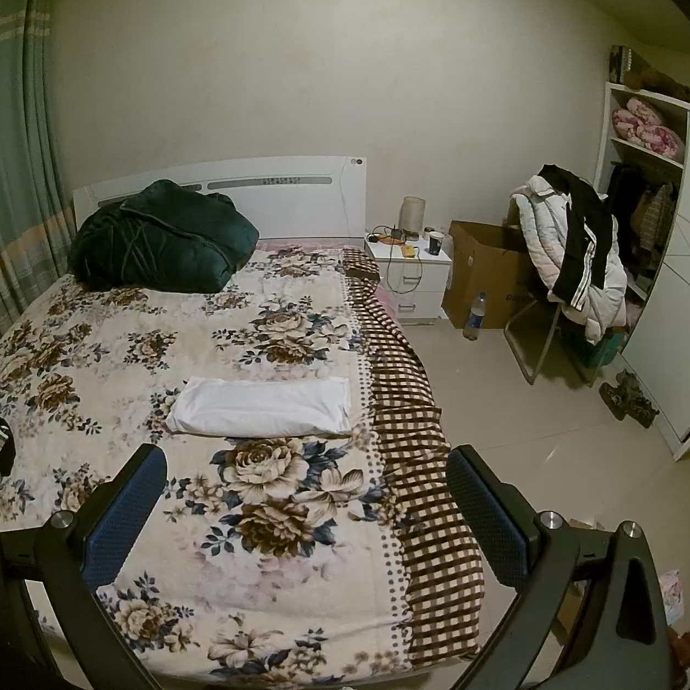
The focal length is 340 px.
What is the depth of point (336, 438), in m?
0.75
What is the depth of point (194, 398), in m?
0.84
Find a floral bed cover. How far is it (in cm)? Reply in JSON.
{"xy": [284, 562], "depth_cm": 53.5}
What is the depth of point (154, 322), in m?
1.13
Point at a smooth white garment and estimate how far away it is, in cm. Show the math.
Pixel: (212, 407)
Opposite edges: (172, 406), (349, 407)
Apparent span = sqrt((349 - 172)^2 + (407 - 406)^2) = 177 px
Physical span ≈ 44.6 cm
Distance from the camera = focal length * physical span / apparent span = 340 * 44.6 / 177 = 85.7 cm
